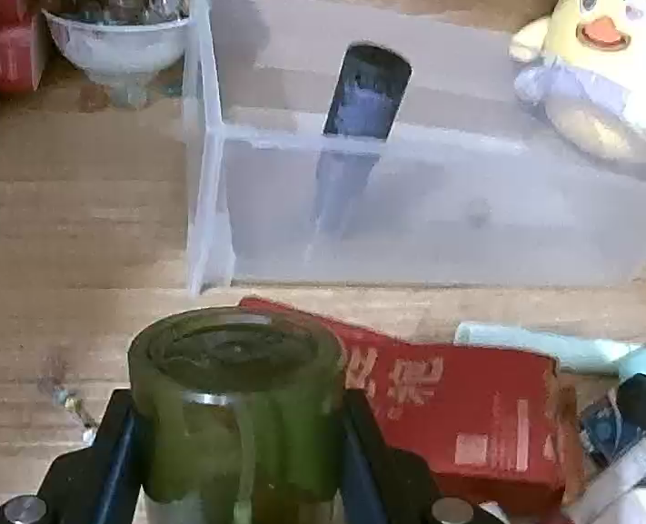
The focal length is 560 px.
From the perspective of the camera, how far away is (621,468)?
0.190 metres

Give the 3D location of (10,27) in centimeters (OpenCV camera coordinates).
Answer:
(-16.7, -13.1, 25.1)

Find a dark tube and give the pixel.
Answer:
[355,124]

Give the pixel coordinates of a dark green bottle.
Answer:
(237,450)

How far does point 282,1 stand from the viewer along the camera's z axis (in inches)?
11.49

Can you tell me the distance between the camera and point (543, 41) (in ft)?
1.441

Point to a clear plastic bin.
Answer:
[423,187]

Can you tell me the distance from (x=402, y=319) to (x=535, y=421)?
82 millimetres

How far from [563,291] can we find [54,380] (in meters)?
0.251

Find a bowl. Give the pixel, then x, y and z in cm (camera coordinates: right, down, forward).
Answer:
(119, 42), at (-11.0, -12.4, 27.9)

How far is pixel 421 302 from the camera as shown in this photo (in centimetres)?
25.2

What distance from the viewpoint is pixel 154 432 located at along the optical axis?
0.095 m

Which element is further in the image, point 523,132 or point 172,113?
point 523,132

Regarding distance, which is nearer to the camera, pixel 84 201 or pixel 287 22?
pixel 84 201

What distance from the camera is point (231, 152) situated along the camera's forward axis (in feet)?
0.577

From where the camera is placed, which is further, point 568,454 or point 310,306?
point 310,306

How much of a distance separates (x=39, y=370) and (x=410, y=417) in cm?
13.0

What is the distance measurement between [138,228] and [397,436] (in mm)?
145

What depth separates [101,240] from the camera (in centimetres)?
23.0

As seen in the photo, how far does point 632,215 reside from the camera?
0.820 ft

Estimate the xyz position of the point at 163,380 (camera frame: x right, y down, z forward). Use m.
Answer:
(-0.028, 0.021, 0.093)
